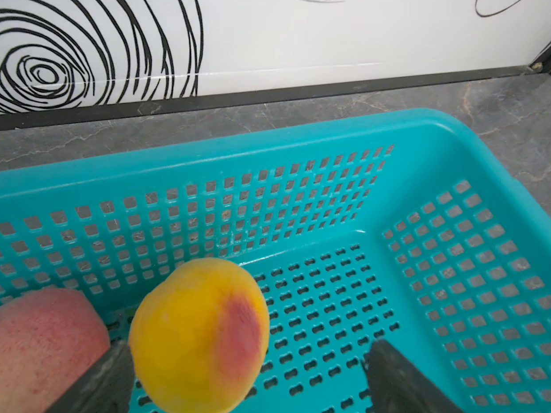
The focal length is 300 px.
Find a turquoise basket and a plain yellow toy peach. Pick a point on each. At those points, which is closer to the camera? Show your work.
Turquoise basket: at (388, 236), depth ≈ 25.1 cm
Plain yellow toy peach: at (200, 327), depth ≈ 13.7 cm
Comparison: 13.7 < 25.1
Closer to the camera: plain yellow toy peach
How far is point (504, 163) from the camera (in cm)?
35.8
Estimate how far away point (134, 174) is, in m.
0.14
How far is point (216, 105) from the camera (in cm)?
33.5
